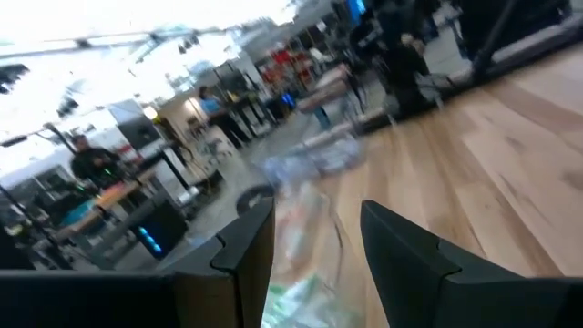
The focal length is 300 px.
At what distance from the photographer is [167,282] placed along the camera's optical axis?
3.5 centimetres

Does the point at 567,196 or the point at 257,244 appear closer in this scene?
the point at 257,244

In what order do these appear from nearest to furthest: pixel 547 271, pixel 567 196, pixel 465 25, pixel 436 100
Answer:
pixel 547 271
pixel 567 196
pixel 436 100
pixel 465 25

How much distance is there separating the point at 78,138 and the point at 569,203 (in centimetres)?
450.4

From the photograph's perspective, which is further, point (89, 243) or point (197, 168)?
point (197, 168)

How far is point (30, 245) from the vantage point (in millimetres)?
2849

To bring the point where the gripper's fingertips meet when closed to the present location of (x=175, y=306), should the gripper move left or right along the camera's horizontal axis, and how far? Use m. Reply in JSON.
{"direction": "left", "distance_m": 0.024}

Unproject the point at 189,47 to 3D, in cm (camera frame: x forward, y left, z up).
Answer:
(540.4, 190.3, 218.4)

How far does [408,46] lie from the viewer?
634 millimetres

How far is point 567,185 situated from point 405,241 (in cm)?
34.3

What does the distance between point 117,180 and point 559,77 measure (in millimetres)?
4230

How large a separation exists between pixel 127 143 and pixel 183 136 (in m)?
1.312

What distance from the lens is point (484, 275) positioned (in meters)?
0.057

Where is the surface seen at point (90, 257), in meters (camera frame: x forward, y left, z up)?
(2.814, 1.953, -0.876)

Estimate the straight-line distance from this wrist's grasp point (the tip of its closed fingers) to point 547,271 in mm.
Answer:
247

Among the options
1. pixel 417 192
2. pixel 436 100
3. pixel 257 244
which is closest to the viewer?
pixel 257 244

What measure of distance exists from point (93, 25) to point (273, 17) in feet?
10.060

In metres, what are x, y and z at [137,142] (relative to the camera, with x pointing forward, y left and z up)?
(4.009, 2.133, 0.327)

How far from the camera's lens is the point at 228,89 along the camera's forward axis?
581.4 cm

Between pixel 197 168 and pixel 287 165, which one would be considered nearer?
pixel 287 165

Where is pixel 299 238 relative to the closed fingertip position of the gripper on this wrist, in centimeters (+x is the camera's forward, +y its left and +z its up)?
(36.1, 0.1, -9.5)

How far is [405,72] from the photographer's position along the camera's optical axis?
66.0cm

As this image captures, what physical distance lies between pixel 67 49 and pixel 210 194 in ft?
8.200

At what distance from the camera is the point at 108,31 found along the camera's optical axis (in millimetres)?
3624

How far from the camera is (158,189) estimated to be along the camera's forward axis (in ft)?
12.334

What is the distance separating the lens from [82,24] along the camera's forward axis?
10.923 feet

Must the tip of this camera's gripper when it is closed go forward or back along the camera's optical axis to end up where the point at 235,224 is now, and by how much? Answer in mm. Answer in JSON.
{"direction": "back", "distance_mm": 26}
